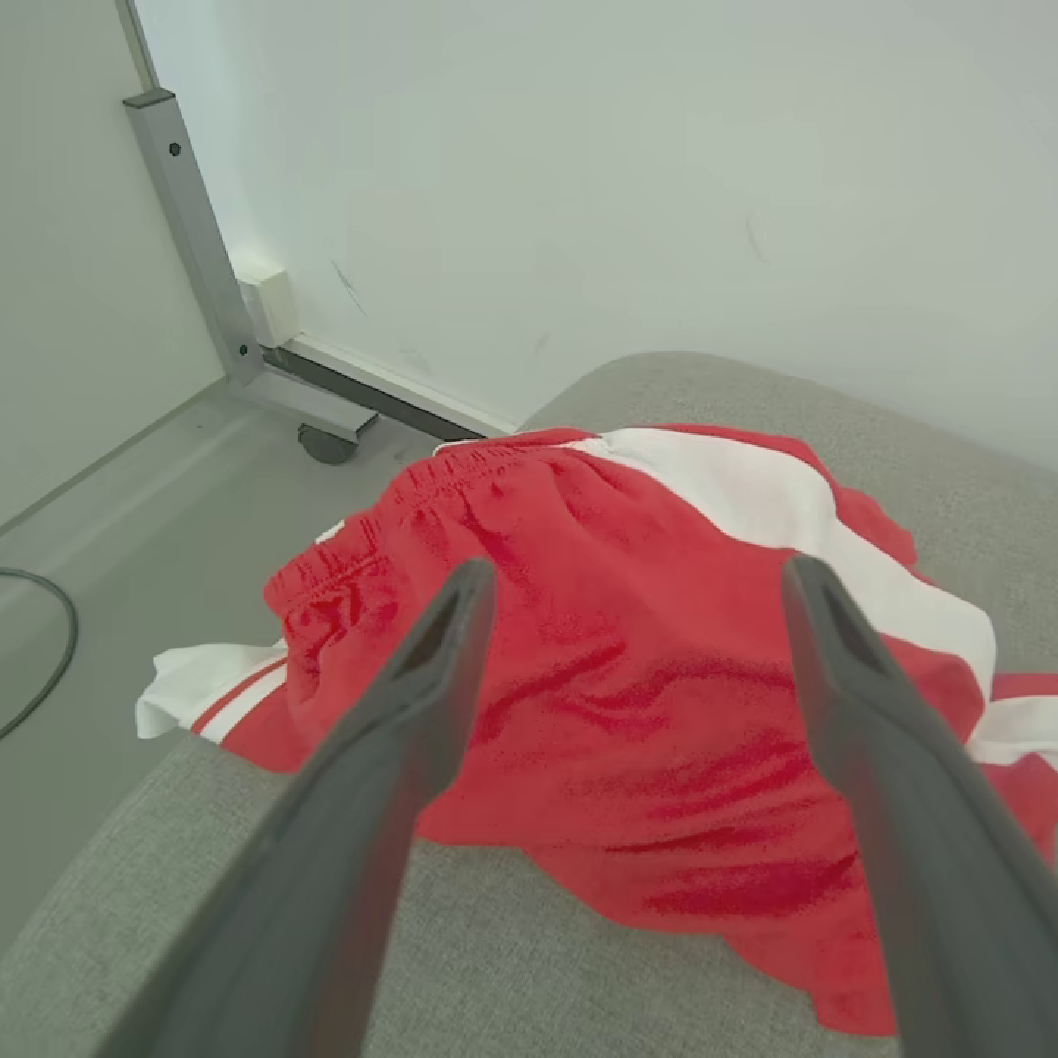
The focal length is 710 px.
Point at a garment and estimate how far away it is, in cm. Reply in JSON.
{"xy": [638, 776], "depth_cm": 20.5}
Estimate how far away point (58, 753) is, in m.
0.561
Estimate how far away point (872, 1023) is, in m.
0.204
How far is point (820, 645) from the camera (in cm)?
8.6
